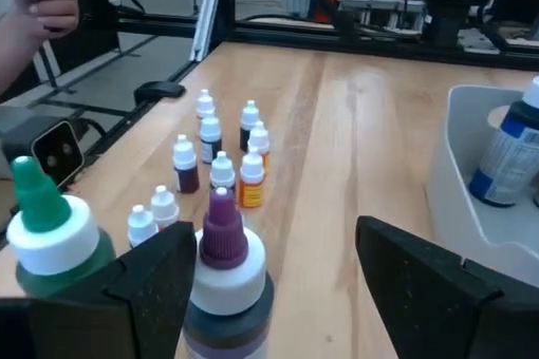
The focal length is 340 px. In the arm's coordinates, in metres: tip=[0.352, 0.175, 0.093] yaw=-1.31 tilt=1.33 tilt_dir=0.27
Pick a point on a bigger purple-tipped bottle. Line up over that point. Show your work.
Bigger purple-tipped bottle: pixel (221, 264)
Spot straight below the gripper: (274, 282)
Gap right in the picture ≈ -0.019 m
Gap up in the picture ≈ -0.007 m, after correcting for the viewing angle (in raw pixels, the point is above the landing spot)
Picture right, in the arm's axes = (cos(yaw), sin(yaw)) = (cos(-1.31), sin(-1.31)) = (0.258, -0.966)
Picture up, in the arm's axes = (-sin(yaw), cos(yaw)) = (0.966, 0.258)
Move = gap right × picture right + gap up × picture up = -0.019 × (0.258, -0.966) + (-0.007) × (0.966, 0.258) = (-0.012, 0.017) m
Target = tip + move = (0.352, 0.175) + (-0.012, 0.017) = (0.340, 0.192) m
Distance to move = √((-0.012)² + 0.017²) = 0.021 m
Already lined up (within 0.02 m)? 0.021 ≥ 0.02, so no
